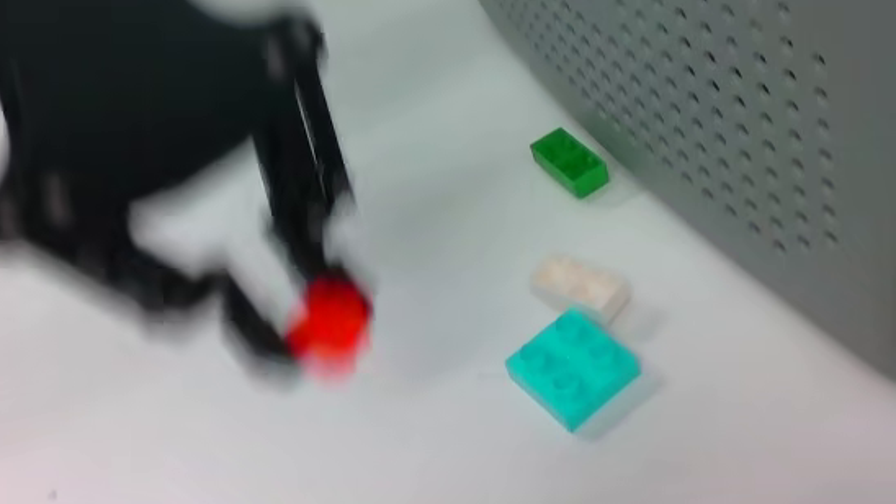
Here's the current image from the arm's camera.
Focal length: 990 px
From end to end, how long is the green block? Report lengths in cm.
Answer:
3.3 centimeters.
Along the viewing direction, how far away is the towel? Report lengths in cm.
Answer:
Not in this picture.
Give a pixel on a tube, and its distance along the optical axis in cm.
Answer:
Not in the image.
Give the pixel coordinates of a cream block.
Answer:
(581, 287)
